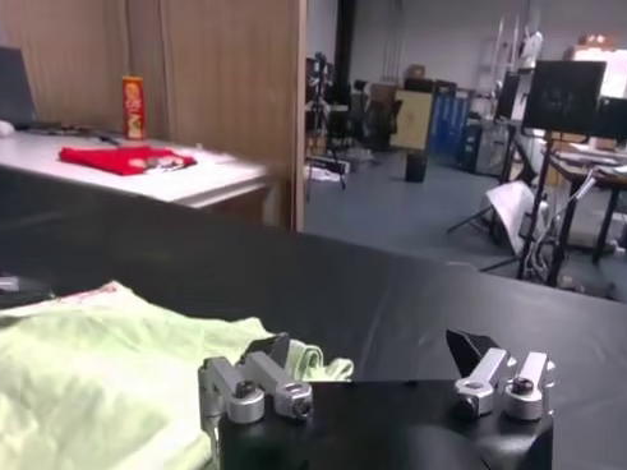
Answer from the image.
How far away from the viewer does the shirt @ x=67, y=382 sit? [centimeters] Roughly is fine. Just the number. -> 29
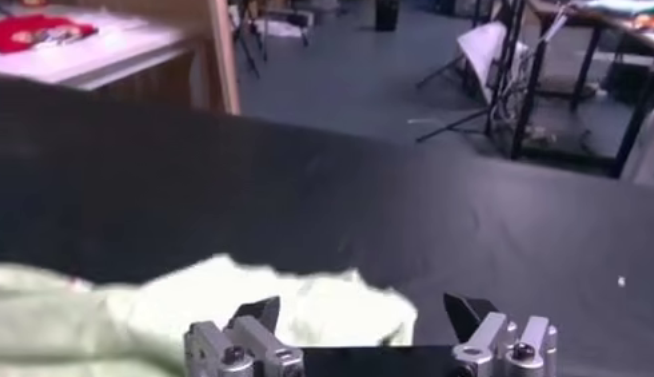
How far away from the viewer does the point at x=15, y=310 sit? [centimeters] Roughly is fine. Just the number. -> 27
